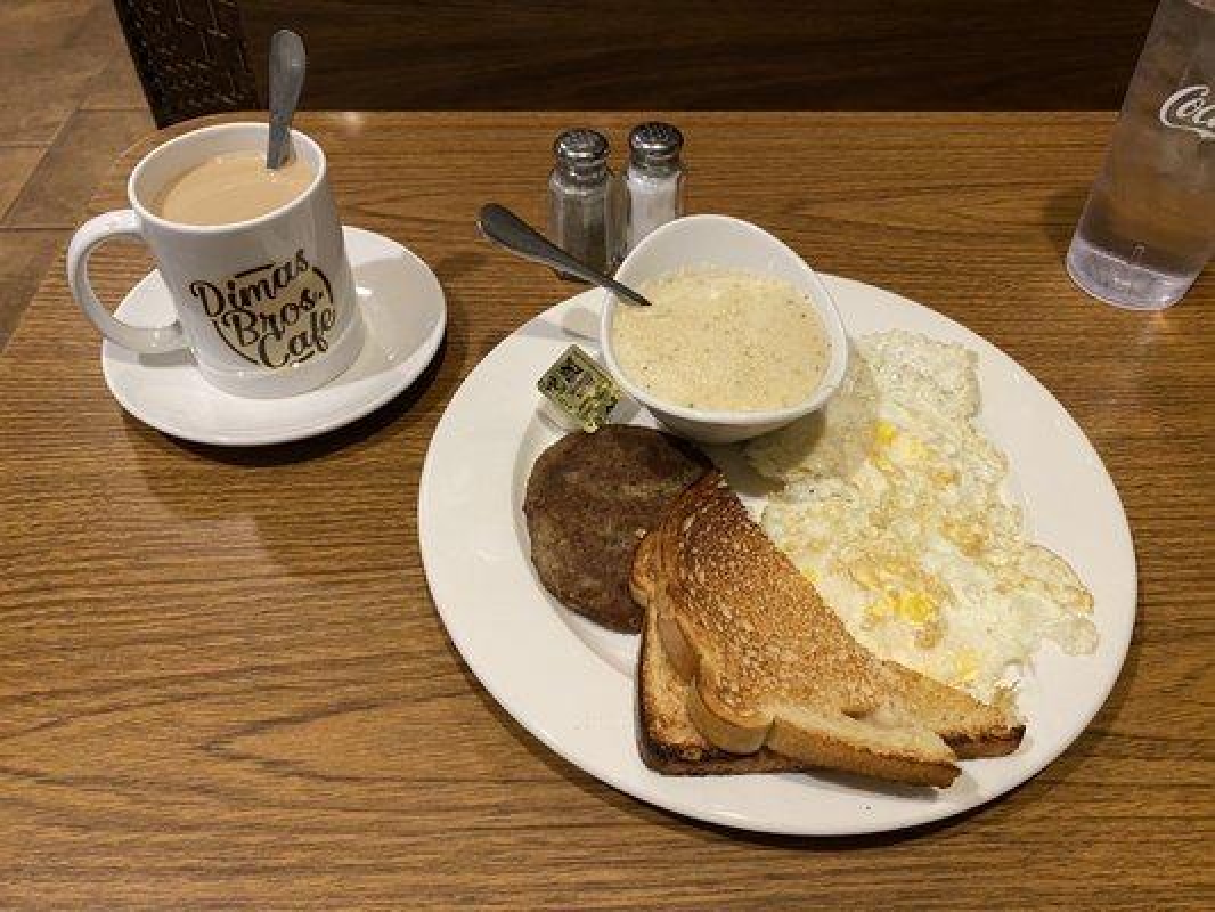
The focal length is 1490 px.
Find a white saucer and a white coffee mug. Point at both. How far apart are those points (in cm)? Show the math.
White saucer: at (302, 416), depth ~ 64.6 cm
White coffee mug: at (238, 274), depth ~ 60.6 cm
Offset across the image ~ 5.9 cm
Depth offset = 64.6 - 60.6 = 4.0 cm
Distance = sqrt(offset across the image**2 + depth offset**2) = sqrt(5.9**2 + 4.0**2) = 7.1 cm
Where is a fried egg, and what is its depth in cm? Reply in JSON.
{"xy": [919, 523], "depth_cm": 61.9}
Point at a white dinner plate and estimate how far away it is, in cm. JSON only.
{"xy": [598, 660], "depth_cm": 56.6}
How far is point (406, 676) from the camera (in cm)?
57.9
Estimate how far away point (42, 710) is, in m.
0.564
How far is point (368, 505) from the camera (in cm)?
63.8
